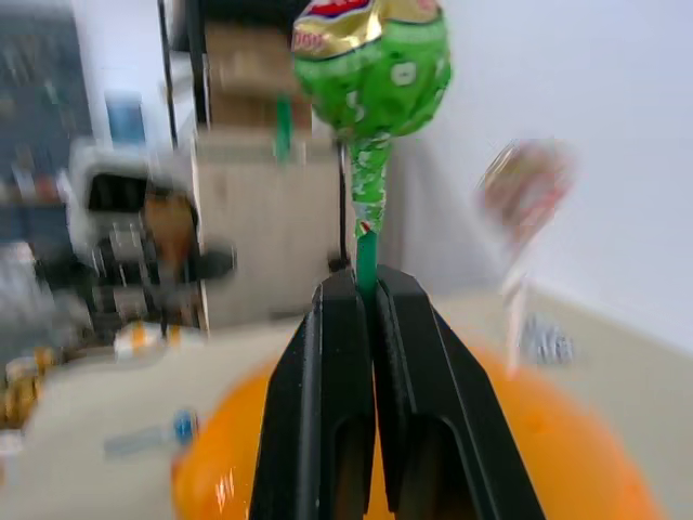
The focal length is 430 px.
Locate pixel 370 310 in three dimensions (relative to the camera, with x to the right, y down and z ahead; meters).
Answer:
(0.006, 0.010, 0.083)

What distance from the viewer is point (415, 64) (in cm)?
7.6

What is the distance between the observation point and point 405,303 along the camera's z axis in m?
0.074

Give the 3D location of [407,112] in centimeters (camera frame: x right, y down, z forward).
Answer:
(1.3, -2.7, 7.9)

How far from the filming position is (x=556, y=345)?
594 millimetres

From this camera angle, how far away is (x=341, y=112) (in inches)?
3.13

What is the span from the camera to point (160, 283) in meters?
0.235

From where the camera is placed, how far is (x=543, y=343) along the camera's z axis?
600mm

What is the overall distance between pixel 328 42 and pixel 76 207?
206 mm

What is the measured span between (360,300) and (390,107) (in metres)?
0.036

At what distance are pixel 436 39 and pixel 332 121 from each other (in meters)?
0.024

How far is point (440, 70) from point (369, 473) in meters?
0.071

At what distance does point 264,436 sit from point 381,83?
0.061 meters

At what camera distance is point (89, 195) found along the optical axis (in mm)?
229

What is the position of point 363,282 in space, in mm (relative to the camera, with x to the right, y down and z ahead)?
(5, 4, 83)

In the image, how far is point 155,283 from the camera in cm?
23.4

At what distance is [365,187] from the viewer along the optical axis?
85 mm
